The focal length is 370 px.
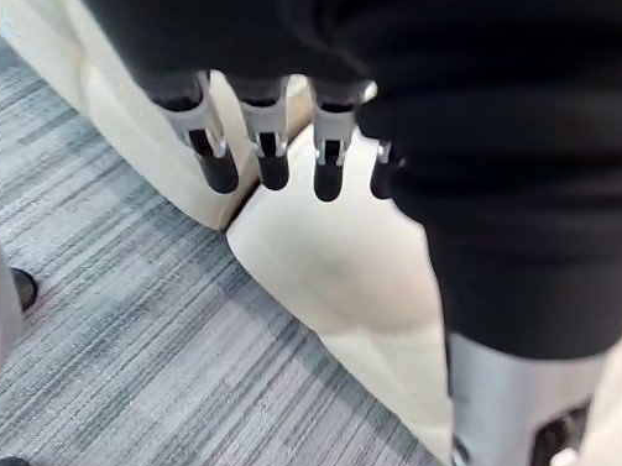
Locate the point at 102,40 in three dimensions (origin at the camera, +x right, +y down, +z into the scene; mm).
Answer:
(-163, -150, 314)

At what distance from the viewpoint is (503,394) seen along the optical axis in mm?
67

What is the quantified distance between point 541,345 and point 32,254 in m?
0.642

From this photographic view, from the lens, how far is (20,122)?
580mm

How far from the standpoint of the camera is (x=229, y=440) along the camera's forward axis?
1.787 ft

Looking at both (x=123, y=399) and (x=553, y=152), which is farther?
(x=123, y=399)

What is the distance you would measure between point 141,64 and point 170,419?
0.574 metres

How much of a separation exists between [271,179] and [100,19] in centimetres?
11.3

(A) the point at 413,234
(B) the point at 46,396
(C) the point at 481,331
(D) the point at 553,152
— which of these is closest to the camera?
(D) the point at 553,152

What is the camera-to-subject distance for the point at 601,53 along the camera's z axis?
0.040 meters

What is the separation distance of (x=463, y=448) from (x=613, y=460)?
14.29 inches

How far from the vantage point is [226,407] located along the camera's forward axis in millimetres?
556

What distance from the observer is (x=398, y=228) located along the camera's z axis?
29.9 cm

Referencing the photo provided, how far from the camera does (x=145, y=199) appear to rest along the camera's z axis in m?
0.608

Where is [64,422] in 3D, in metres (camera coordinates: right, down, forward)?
(-0.328, 0.253, 0.492)

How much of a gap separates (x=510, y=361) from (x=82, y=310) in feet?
1.975

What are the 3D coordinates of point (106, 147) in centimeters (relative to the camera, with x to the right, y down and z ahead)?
(-31.6, -13.0, 61.0)

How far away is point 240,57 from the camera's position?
0.064 meters

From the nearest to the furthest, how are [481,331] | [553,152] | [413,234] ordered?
[553,152] → [481,331] → [413,234]

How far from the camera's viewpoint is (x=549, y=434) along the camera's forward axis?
6.8cm

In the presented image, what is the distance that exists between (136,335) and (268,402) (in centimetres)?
22.5

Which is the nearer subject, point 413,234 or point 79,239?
point 413,234

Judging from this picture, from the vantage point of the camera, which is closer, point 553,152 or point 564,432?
point 553,152
